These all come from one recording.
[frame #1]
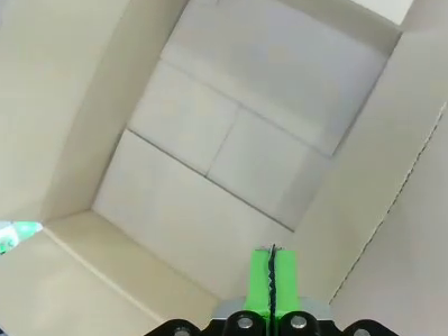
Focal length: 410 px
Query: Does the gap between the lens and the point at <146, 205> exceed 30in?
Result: no
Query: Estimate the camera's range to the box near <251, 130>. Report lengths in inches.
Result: 18in
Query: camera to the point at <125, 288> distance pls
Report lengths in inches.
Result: 16in
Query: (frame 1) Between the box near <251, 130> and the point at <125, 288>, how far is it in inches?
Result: 9in
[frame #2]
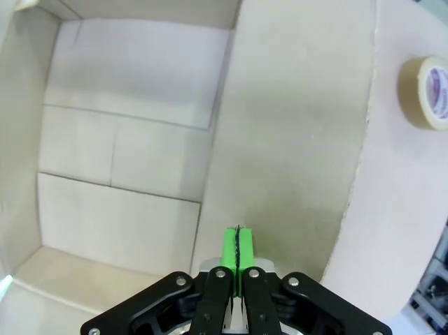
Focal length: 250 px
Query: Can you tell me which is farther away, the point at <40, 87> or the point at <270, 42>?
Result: the point at <40, 87>
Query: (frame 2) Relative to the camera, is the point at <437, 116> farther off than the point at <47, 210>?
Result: no
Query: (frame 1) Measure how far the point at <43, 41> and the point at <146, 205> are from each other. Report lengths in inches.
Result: 10in
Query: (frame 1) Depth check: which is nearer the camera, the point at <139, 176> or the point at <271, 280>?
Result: the point at <271, 280>
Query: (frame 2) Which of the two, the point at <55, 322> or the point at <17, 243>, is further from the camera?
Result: the point at <17, 243>
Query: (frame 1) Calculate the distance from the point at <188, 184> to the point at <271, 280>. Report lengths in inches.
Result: 14in
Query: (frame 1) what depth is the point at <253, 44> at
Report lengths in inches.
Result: 18in
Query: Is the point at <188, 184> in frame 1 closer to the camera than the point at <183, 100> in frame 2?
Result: no
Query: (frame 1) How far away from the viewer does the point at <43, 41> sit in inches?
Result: 13in
